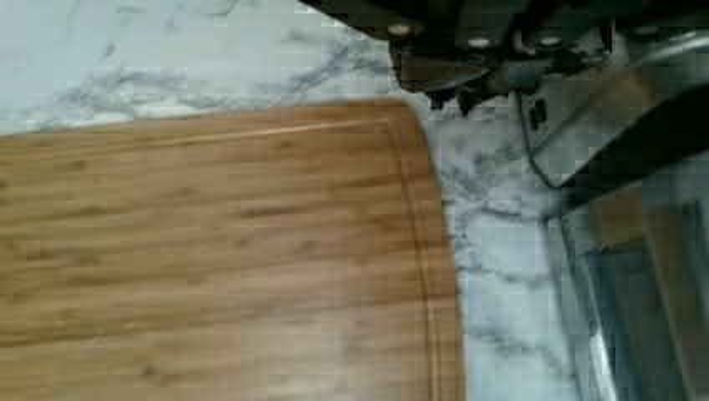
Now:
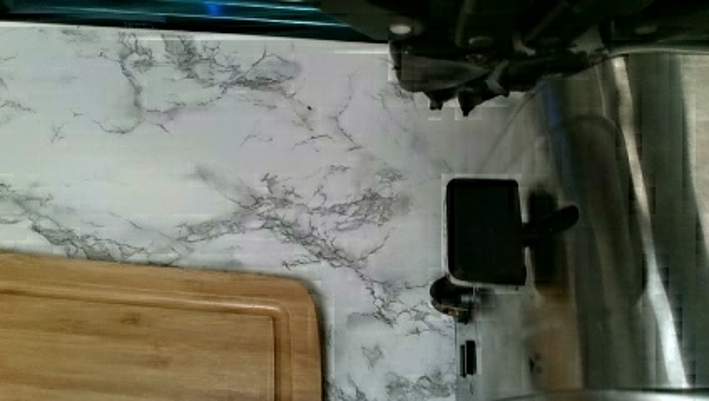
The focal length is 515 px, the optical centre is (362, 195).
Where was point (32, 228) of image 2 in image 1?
[178, 100]
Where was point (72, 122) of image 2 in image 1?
[179, 14]
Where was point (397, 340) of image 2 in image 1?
[475, 129]
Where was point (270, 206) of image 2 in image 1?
[355, 52]
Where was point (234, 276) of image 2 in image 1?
[349, 103]
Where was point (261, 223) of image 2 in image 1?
[352, 65]
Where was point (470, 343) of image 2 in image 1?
[540, 102]
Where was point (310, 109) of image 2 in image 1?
out of view
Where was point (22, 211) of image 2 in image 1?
[166, 90]
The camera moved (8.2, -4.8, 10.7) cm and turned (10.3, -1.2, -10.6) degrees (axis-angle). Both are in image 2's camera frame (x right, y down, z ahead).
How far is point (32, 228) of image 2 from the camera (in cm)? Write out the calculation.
Same point in image 1: (178, 100)
Lens distortion: small
Corrected for the turn = (178, 100) rotated by (-10.3, 1.2, 10.6) degrees = (205, 163)
Disparity in x = 205 - 32 = 173 px
Pixels from centre = 205 - 362 = -157 px
Depth = (focal length * move right - pixels from centre * move ahead) / disparity = (515 * 8.2 - (-157) * 10.7) / 173 = (4223 - (-1679.9)) / 173 = 5902.9 / 173 = 34.1 cm
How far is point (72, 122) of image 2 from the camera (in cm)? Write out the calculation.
Same point in image 1: (179, 14)
Lens distortion: small
Corrected for the turn = (179, 14) rotated by (-10.3, 1.2, 10.6) degrees = (226, 86)
Disparity in x = 226 - 72 = 154 px
Pixels from centre = 226 - 362 = -136 px
Depth = (focal length * move right - pixels from centre * move ahead) / disparity = (515 * 8.2 - (-136) * 10.7) / 154 = (4223 - (-1455.2)) / 154 = 5678.2 / 154 = 36.9 cm
